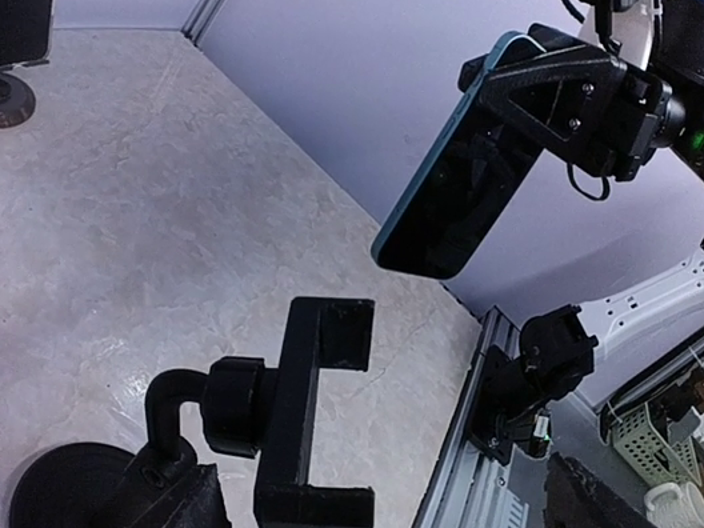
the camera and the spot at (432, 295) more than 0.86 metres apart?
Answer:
no
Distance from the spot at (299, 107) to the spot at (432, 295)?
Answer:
Around 0.38 metres, point to point.
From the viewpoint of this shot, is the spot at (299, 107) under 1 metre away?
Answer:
yes
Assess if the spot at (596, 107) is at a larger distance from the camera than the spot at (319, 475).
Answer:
no
